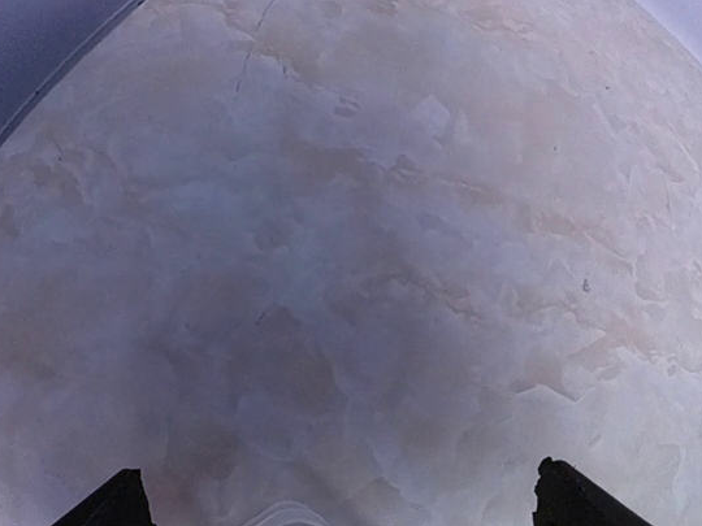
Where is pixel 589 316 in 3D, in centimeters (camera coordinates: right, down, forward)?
(8.7, 1.9, 15.1)

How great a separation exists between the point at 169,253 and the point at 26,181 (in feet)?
0.187

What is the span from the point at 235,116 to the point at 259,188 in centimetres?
2.7

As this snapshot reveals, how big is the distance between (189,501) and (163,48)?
0.148 m

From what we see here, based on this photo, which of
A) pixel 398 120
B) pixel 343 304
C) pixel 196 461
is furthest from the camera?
pixel 398 120

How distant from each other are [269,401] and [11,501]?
0.087 m

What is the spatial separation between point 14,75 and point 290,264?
150 millimetres

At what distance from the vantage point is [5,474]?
0.097m

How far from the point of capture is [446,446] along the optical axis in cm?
12.8

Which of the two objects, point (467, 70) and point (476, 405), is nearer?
point (476, 405)

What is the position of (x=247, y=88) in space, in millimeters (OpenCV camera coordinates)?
(-34, -59, 144)

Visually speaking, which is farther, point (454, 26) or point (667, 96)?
point (667, 96)

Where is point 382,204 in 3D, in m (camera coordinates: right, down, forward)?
(0.010, -0.018, 0.144)

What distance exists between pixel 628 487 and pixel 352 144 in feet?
0.533

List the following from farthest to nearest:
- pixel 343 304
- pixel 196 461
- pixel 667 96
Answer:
pixel 667 96 > pixel 343 304 > pixel 196 461

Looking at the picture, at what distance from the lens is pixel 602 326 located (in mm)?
152

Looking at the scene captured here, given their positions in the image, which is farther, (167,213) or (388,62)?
(388,62)

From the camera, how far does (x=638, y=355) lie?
153mm

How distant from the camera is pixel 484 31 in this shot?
0.581 ft

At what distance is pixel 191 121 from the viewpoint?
137 mm

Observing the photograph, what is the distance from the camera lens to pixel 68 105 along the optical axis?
129 millimetres

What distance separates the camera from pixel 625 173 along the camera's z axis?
17.5 cm

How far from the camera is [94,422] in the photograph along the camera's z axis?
0.108 meters
